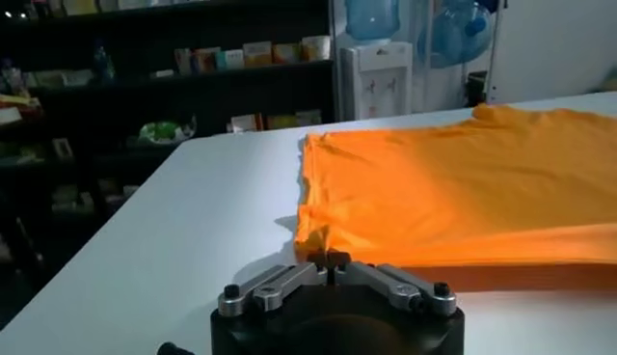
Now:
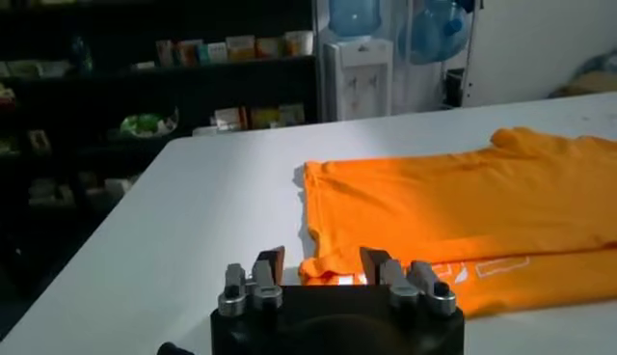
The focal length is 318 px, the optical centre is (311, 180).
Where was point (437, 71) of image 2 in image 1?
[458, 75]
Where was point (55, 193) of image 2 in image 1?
[76, 199]
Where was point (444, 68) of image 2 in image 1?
[466, 72]
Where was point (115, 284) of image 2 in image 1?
[108, 286]
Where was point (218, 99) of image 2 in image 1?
[235, 107]
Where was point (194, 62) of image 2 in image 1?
[211, 69]
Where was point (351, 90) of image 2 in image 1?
[369, 94]
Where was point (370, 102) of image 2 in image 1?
[389, 106]
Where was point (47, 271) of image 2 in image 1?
hidden
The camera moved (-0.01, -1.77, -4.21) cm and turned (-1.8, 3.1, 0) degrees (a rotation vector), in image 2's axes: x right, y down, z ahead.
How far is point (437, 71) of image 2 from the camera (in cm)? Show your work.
In image 1: (458, 75)
Lens distortion: small
With the camera's turn undone = (458, 75) rotated by (1.8, -3.1, 0) degrees = (439, 66)
Parallax in y = 66 − 71 = -5 px, too small to triangulate
Estimated depth ≈ 200.6 cm
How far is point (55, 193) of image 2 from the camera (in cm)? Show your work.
In image 1: (76, 199)
Lens distortion: small
With the camera's turn undone = (76, 199) rotated by (1.8, -3.1, 0) degrees = (49, 190)
Parallax in x = 49 − 55 = -6 px, too small to triangulate
Estimated depth ≈ 193.3 cm
